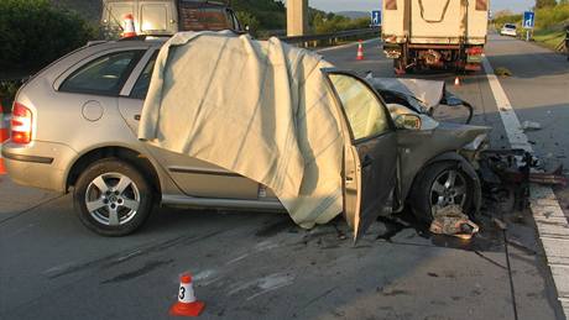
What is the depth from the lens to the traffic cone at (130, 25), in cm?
1012.1
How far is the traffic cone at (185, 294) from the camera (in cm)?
395.1
